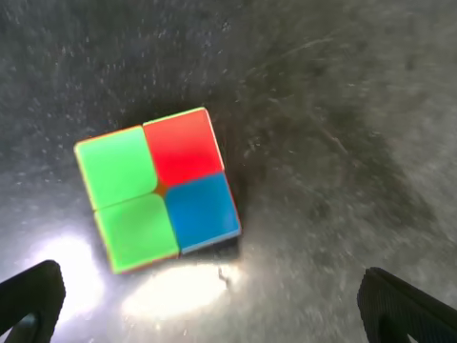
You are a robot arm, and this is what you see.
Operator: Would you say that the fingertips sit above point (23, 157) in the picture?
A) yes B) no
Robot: B) no
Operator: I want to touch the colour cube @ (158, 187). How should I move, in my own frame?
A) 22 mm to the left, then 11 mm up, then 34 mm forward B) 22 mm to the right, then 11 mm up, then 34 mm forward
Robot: A) 22 mm to the left, then 11 mm up, then 34 mm forward
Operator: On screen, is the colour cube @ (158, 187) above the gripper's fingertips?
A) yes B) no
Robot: A) yes
